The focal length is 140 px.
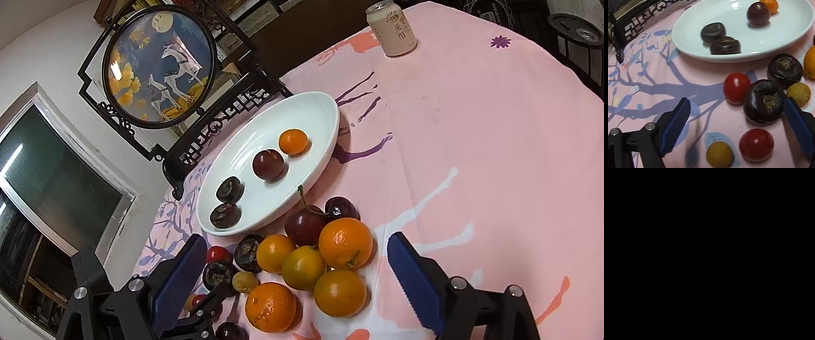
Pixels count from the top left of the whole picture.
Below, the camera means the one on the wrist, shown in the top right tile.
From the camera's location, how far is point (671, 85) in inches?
7.85

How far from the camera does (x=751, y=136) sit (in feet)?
0.330

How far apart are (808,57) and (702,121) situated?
13.5cm

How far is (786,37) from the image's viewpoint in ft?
0.551

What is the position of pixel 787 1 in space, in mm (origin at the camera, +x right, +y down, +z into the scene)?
(151, -166, 211)

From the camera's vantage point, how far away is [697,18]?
0.276 metres

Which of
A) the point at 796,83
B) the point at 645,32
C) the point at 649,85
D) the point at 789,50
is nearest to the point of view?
the point at 796,83

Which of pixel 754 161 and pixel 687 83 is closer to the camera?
pixel 754 161

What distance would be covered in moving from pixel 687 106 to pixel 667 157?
0.076 metres

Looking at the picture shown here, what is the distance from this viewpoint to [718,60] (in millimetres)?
153

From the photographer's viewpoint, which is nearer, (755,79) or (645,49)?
(755,79)

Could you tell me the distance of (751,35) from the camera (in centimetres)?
19.7

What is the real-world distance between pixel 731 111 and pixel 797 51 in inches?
4.68

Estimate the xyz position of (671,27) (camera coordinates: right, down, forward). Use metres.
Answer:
(-0.108, -0.138, 0.324)

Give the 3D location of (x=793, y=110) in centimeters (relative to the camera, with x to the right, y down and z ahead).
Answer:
(5.9, 2.1, 8.7)

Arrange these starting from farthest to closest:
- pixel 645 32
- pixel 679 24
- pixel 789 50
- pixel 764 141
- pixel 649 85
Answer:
pixel 645 32, pixel 679 24, pixel 649 85, pixel 789 50, pixel 764 141

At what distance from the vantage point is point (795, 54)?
0.511ft

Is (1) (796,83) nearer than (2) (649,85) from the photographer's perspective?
Yes

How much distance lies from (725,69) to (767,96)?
81 mm

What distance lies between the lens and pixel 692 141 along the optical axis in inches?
5.53

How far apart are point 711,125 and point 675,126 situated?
63 mm

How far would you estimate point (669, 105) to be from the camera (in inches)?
7.04

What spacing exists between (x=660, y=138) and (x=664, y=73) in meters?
0.163
